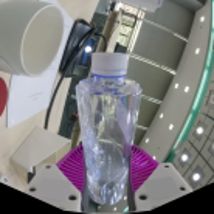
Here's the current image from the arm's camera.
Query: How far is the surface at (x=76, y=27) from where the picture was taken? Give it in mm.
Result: 367
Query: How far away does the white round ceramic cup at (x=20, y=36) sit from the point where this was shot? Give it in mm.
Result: 82
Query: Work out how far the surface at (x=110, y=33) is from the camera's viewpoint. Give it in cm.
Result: 141.1
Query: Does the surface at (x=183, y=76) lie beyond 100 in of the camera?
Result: yes
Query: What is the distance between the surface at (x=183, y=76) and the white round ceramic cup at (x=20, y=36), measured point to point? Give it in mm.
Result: 4658
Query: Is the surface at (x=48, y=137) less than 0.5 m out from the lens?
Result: yes
